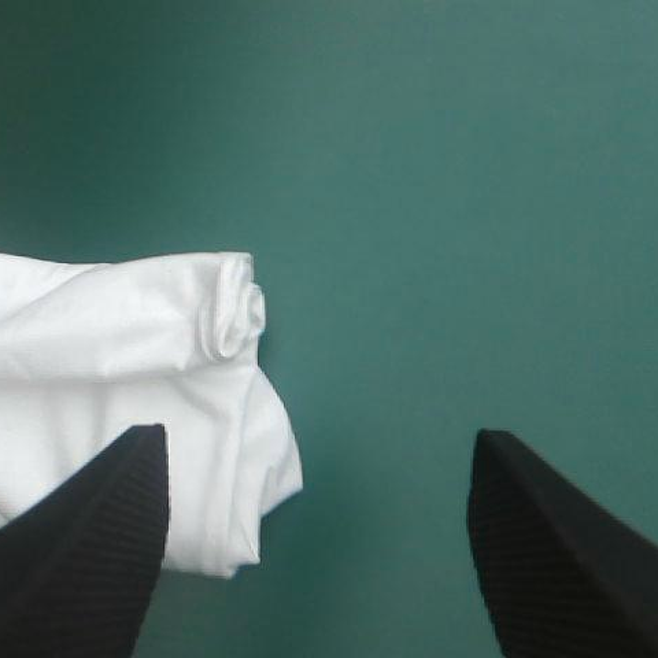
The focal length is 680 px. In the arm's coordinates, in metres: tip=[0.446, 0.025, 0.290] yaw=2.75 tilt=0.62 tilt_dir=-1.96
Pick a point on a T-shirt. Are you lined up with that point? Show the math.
T-shirt: pixel (55, 372)
Going straight down, the gripper lands at: (308, 474)
Gap right in the image ≈ -0.120 m
Gap up in the image ≈ 0.044 m
Image right, in the arm's axes = (cos(yaw), sin(yaw)) = (cos(2.75), sin(2.75)) = (-0.924, 0.382)
Image up, in the arm's axes = (-sin(yaw), cos(yaw)) = (-0.382, -0.924)
Move = gap right · image right + gap up · image up = -0.120 · (-0.924, 0.382) + 0.044 · (-0.382, -0.924) = (0.094, -0.086) m
New position = tip + move = (0.446, 0.025) + (0.094, -0.086) = (0.540, -0.061) m
Distance to move = √(0.094² + (-0.086)²) = 0.127 m
Lined up (within 0.02 m)? 0.127 ≥ 0.02, so no
